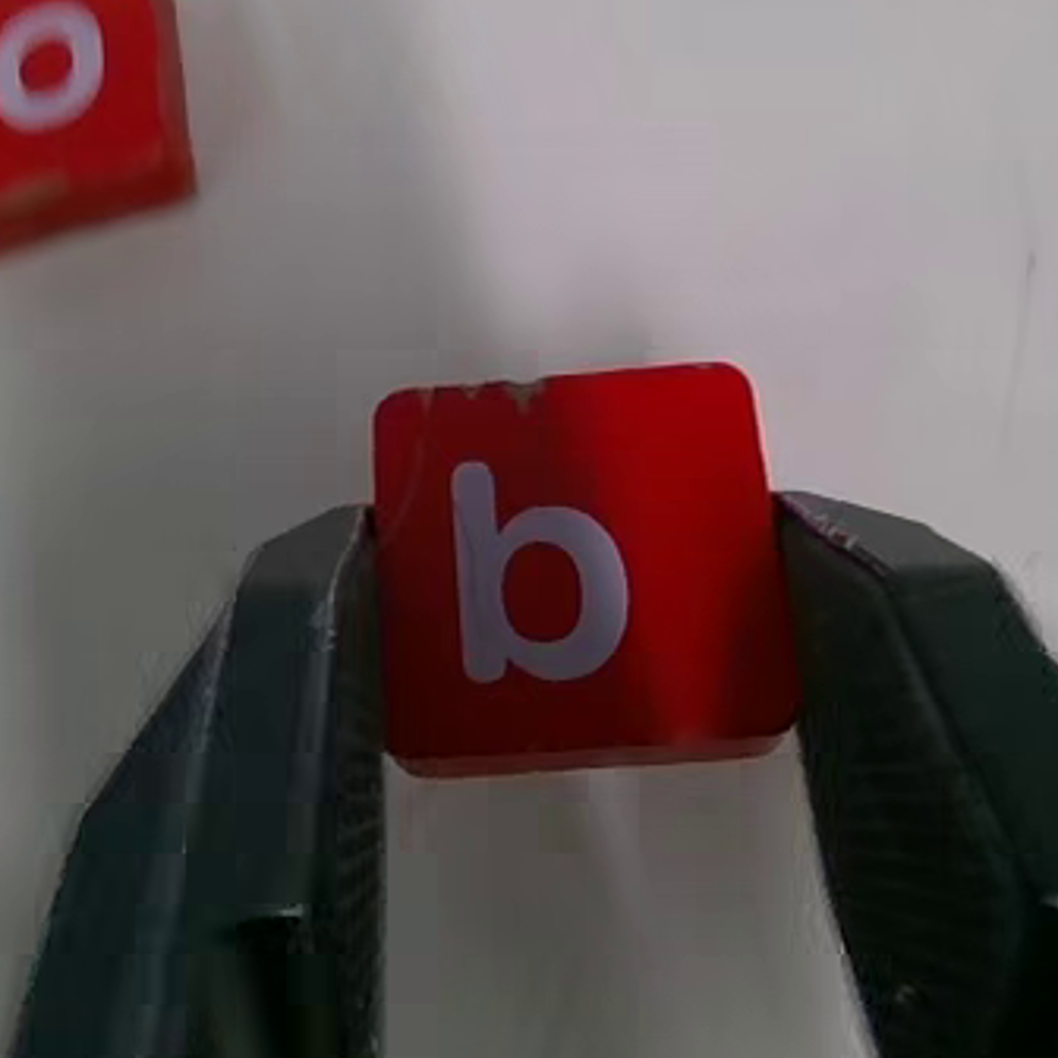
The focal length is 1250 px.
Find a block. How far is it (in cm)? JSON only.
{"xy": [574, 524], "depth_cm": 9.8}
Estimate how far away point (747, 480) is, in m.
0.099
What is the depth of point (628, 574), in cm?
9.6
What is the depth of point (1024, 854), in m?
0.062
